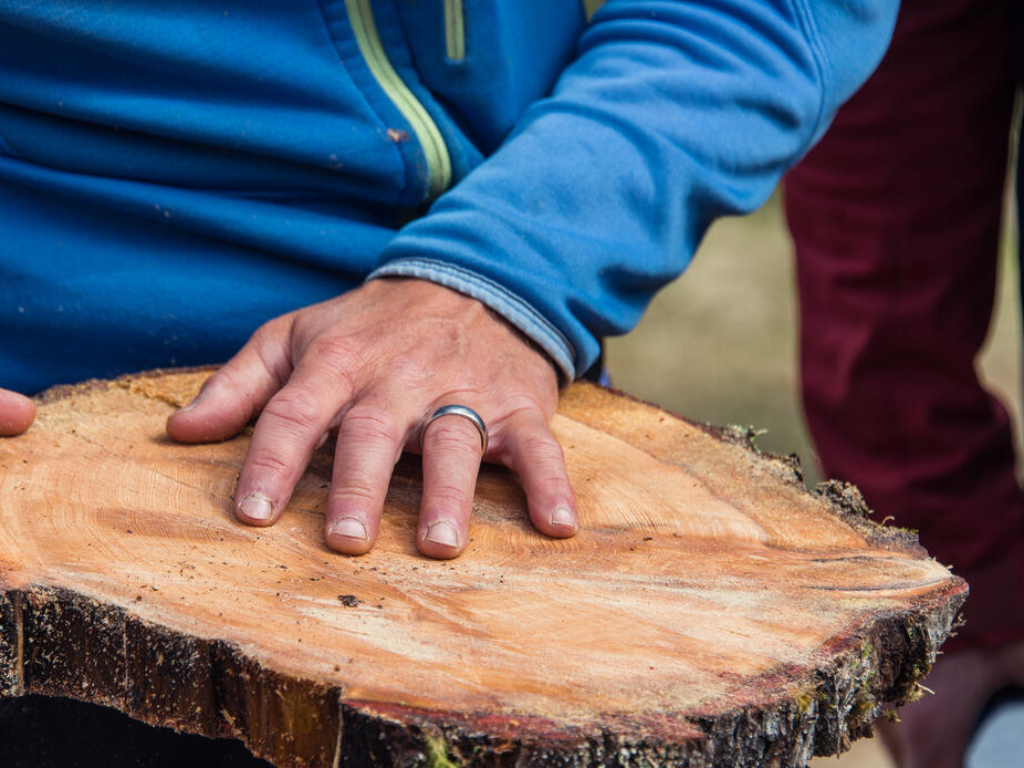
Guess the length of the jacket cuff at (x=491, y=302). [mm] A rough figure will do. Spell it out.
ninety-two millimetres

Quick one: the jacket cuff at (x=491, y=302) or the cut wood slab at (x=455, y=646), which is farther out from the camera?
the jacket cuff

